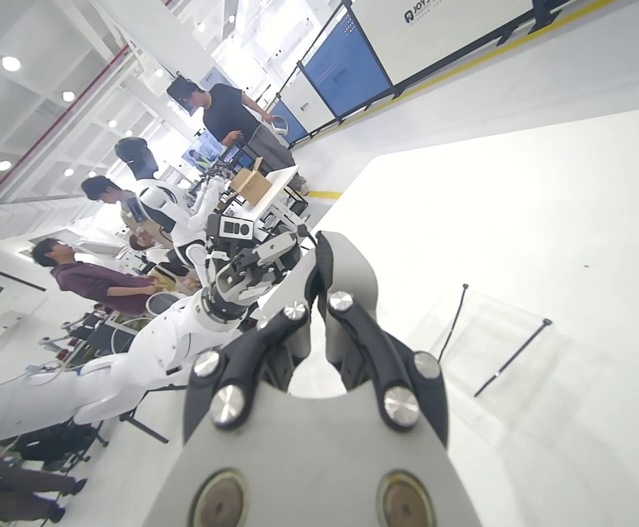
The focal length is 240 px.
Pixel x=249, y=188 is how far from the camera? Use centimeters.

163.6 cm

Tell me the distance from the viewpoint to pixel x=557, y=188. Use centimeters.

28.2 cm

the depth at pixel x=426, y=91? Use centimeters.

218.6 cm

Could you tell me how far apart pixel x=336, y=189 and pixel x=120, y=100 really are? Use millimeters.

4985 mm

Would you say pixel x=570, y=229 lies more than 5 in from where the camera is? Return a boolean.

true

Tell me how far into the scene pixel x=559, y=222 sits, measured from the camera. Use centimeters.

25.9 cm

